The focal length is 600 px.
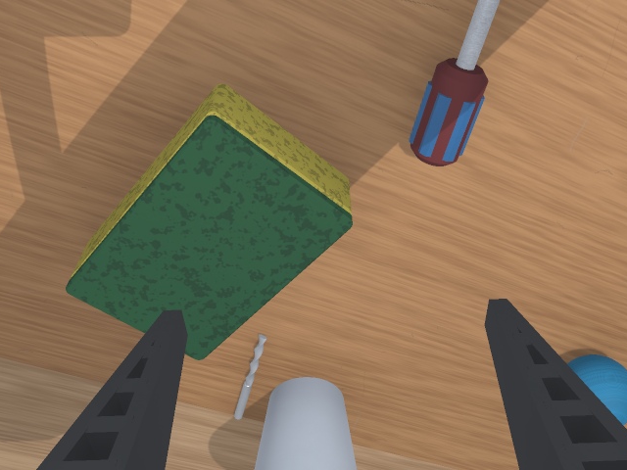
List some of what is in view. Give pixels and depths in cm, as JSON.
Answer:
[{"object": "ball", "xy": [608, 384], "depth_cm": 31.6}, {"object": "cup", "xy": [306, 428], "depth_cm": 32.5}, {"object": "screwdriver", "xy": [454, 97], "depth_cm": 22.7}, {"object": "sponge", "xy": [215, 225], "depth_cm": 24.6}]

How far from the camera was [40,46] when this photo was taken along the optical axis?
238 mm

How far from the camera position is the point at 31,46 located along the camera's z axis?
238 millimetres

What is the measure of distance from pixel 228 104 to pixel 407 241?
4.50 inches

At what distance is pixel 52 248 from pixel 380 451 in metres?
0.250

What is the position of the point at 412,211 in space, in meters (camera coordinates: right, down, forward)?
(0.048, -0.011, 0.285)

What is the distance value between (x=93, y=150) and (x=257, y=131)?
0.080 metres

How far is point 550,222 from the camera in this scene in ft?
0.948

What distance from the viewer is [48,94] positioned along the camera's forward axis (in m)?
0.250

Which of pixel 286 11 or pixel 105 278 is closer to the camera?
pixel 286 11

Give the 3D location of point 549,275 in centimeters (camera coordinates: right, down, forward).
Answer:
(12.4, 2.1, 31.0)

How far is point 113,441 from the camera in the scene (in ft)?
0.351

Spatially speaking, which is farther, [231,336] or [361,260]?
[231,336]

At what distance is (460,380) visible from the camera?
36.1cm

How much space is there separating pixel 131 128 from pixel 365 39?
10.6 centimetres

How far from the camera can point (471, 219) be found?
0.288 m

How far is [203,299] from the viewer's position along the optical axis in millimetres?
271
